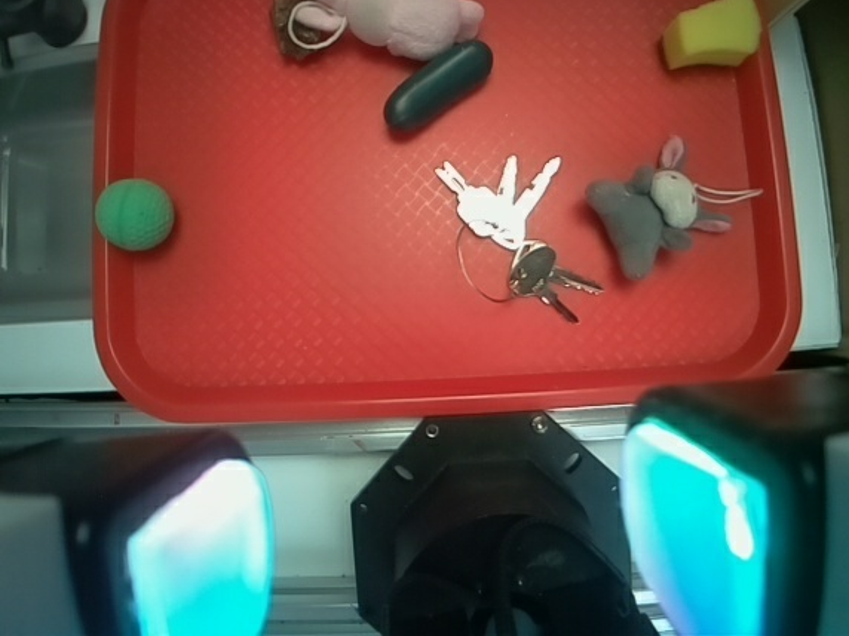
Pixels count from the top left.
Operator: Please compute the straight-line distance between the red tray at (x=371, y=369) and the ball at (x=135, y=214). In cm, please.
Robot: The distance is about 15.3cm.
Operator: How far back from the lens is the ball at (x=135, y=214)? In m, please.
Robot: Roughly 0.251m.
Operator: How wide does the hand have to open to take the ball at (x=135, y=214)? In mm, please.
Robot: I'd say 39mm.
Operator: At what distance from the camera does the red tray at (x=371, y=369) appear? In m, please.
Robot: Maybe 0.286m.
